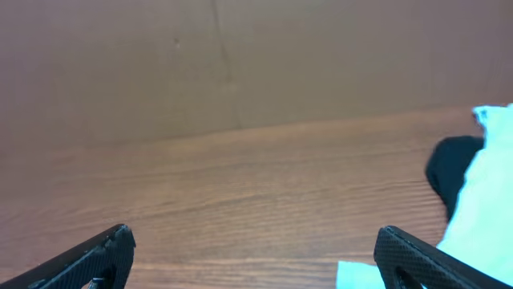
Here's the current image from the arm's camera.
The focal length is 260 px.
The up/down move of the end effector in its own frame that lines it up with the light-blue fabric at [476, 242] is 6.0 inches down.
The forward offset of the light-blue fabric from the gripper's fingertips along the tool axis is 5.9 inches.
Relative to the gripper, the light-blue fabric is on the right.
